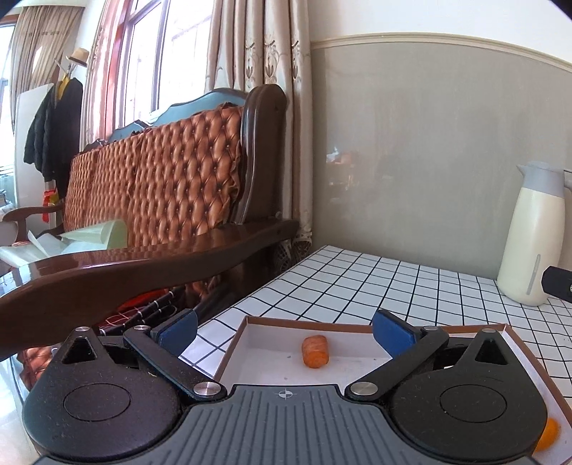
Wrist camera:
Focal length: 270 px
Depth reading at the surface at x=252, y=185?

Roughly 56.9 centimetres

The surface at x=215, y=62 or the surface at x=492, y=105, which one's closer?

The surface at x=492, y=105

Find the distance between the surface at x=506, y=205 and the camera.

Roughly 44.1 centimetres

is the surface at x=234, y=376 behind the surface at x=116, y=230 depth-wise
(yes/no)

No

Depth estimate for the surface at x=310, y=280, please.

Roughly 48.5 centimetres

